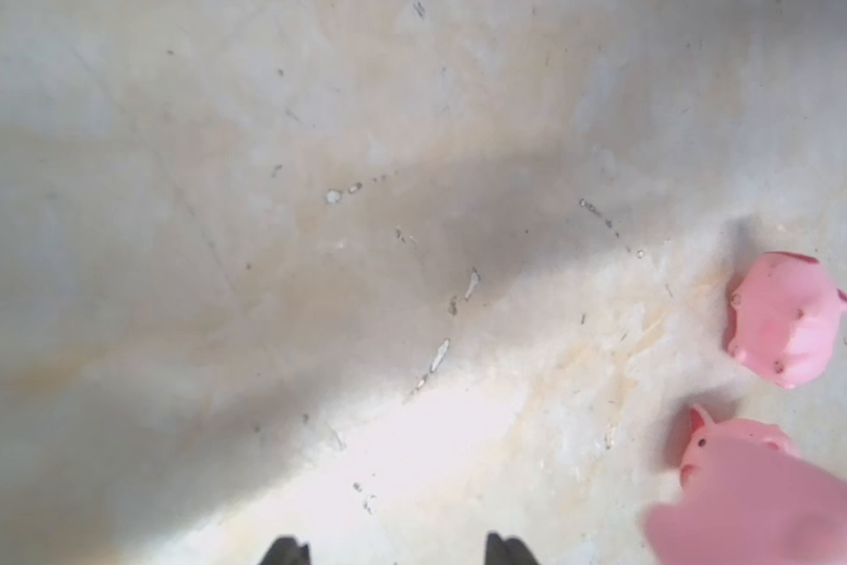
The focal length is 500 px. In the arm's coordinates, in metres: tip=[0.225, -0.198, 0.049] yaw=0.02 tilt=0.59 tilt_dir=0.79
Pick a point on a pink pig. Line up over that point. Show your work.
Pink pig: at (790, 305)
Going straight down, the gripper lands at: (317, 463)
Gap right in the image: about 0.162 m
Gap up in the image: about 0.031 m
Image right, in the arm's axes = (cos(yaw), sin(yaw)) = (cos(0.02), sin(0.02)) = (1.000, 0.020)
Image up, in the arm's axes = (-sin(yaw), cos(yaw)) = (-0.020, 1.000)
Move = gap right * image right + gap up * image up = 0.162 * (1.000, 0.020) + 0.031 * (-0.020, 1.000) = (0.161, 0.034) m
Target = tip + move = (0.225, -0.198) + (0.161, 0.034) = (0.386, -0.164) m
Length of the move = sqrt(0.161^2 + 0.034^2) = 0.165 m
Lined up before moving (within 0.02 m)? 0.165 >= 0.02, so no
